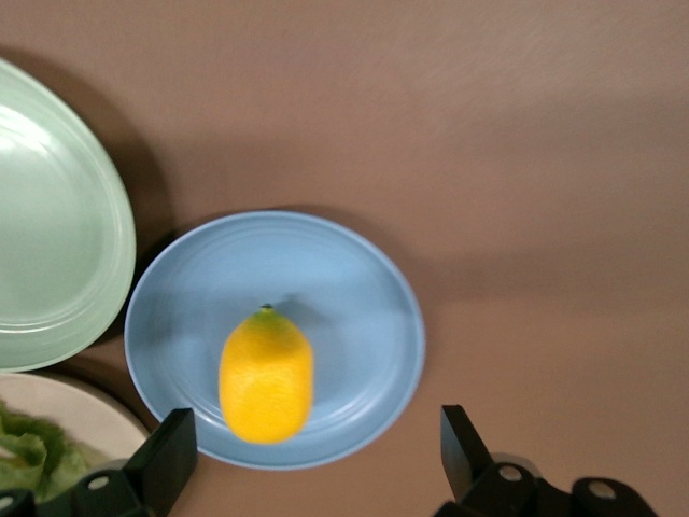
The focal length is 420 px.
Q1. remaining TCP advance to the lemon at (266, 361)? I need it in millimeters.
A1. I'd say 79 mm.

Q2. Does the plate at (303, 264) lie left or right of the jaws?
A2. Left, as far as I can tell.

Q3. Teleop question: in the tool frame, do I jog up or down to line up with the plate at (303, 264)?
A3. It's up.

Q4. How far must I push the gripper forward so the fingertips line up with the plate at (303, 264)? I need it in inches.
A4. 4.5 in.

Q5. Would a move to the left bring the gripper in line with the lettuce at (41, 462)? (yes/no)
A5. Yes

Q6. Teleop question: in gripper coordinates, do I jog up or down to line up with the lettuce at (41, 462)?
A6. You'd move down.

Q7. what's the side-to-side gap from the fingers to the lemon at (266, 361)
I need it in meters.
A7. Should be 0.035 m left.

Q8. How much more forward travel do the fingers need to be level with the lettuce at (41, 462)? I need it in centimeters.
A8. About 14.0 cm along the axis.

